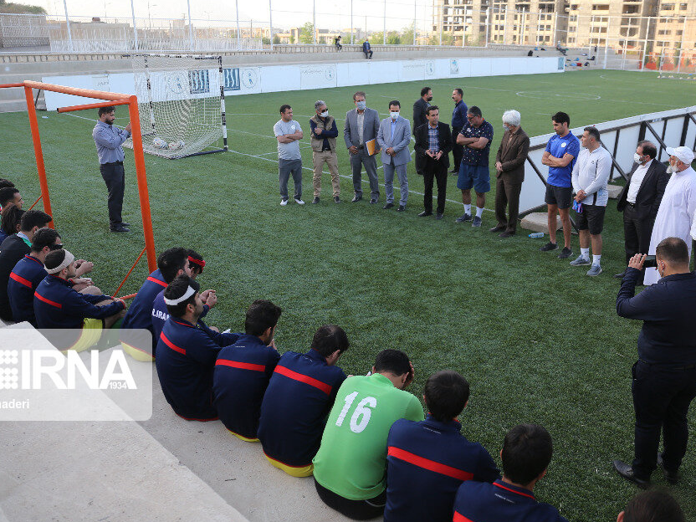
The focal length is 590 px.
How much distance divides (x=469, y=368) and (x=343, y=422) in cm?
244

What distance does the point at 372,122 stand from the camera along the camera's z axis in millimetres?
10662

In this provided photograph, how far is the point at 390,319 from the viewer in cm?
660

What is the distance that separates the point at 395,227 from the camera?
9.72 m

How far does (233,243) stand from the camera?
9064mm

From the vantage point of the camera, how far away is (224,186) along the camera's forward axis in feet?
40.0

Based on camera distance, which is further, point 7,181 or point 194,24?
point 194,24

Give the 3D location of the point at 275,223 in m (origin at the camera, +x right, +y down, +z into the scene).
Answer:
(-1.20, -0.63, 9.95)

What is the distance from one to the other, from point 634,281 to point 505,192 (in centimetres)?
519

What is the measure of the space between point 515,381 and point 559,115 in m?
4.17

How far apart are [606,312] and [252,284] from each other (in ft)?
14.1

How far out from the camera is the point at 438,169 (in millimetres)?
9832

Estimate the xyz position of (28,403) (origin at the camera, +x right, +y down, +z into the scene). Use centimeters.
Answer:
(-237, 106, 459)

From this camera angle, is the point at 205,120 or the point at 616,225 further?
the point at 205,120

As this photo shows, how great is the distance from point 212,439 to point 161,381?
1.95 ft

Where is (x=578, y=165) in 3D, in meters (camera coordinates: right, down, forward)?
(3.04, -1.27, 7.61)

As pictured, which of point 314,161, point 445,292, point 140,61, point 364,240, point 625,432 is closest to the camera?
point 625,432

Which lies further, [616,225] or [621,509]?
[616,225]

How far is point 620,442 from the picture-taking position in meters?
4.53

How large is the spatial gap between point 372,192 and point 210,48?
27.7 metres

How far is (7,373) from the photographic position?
4.86 metres

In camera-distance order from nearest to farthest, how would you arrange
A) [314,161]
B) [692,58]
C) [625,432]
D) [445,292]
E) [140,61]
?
[625,432]
[445,292]
[314,161]
[140,61]
[692,58]

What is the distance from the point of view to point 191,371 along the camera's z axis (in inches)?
178
